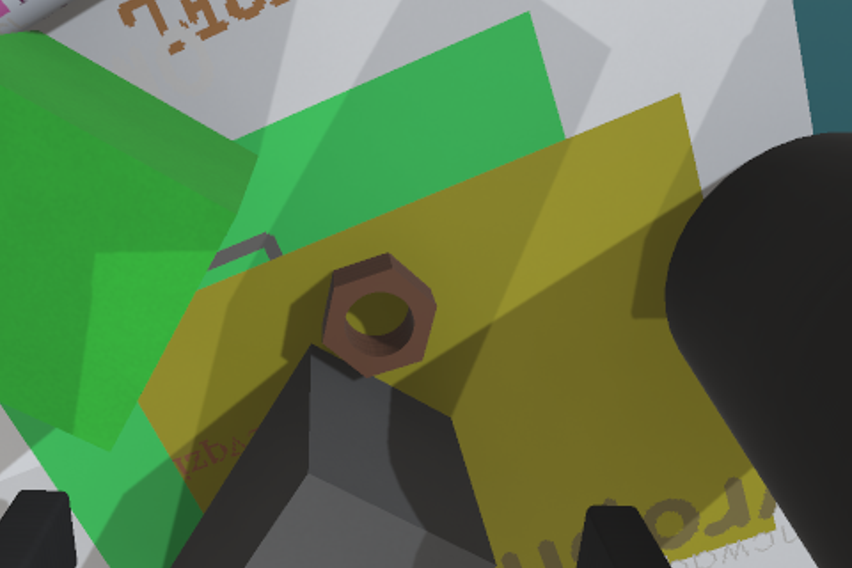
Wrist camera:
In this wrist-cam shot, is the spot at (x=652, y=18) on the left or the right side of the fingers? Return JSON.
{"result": "right"}
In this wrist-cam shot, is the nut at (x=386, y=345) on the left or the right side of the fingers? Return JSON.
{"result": "right"}
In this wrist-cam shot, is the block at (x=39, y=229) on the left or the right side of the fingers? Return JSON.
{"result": "left"}
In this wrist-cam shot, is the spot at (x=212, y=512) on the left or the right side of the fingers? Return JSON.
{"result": "left"}
